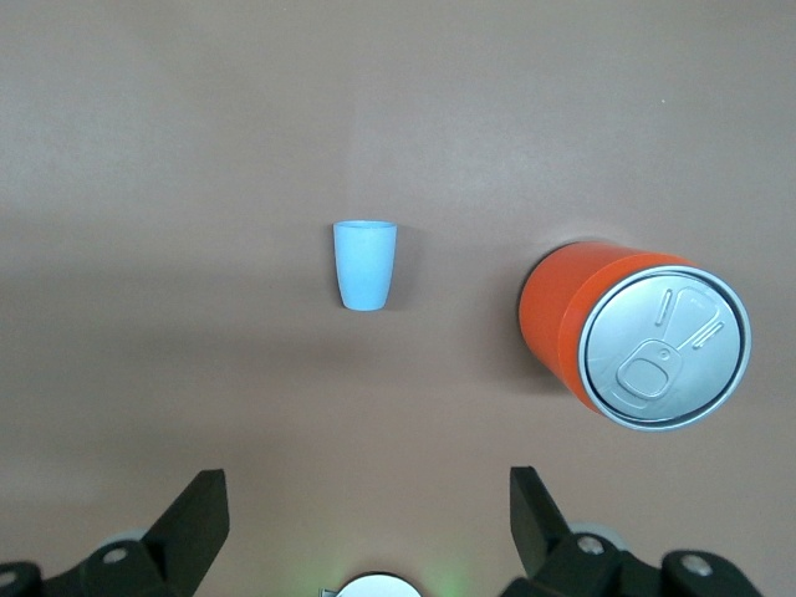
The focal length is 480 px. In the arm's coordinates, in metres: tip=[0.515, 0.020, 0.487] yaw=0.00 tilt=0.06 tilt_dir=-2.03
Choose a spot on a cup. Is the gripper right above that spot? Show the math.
Cup: pixel (363, 241)
Where the gripper would land: (399, 282)
Error right in the image ≈ -0.040 m
Error up in the image ≈ 0.058 m
Image right, in the arm's axes = (cos(yaw), sin(yaw)) = (cos(0.00), sin(0.00)) = (1.000, 0.000)
Image up, in the arm's axes = (-sin(yaw), cos(yaw)) = (0.000, 1.000)
Move = error right × image right + error up × image up = -0.040 × (1.000, 0.000) + 0.058 × (0.000, 1.000) = (-0.040, 0.058) m
New position = tip + move = (0.515, 0.020) + (-0.040, 0.058) = (0.475, 0.078) m
Distance to move = √((-0.040)² + 0.058²) = 0.070 m
Lined up (within 0.02 m)? 0.070 ≥ 0.02, so no
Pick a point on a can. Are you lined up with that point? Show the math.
Can: pixel (639, 330)
Where the gripper would land: (399, 282)
Error right in the image ≈ 0.234 m
Error up in the image ≈ -0.023 m
Image right, in the arm's axes = (cos(yaw), sin(yaw)) = (cos(0.00), sin(0.00)) = (1.000, 0.000)
Image up, in the arm's axes = (-sin(yaw), cos(yaw)) = (0.000, 1.000)
Move = error right × image right + error up × image up = 0.234 × (1.000, 0.000) + (-0.023) × (0.000, 1.000) = (0.234, -0.023) m
New position = tip + move = (0.515, 0.020) + (0.234, -0.023) = (0.749, -0.003) m
Distance to move = √(0.234² + (-0.023)²) = 0.235 m
Lined up (within 0.02 m)? 0.235 ≥ 0.02, so no
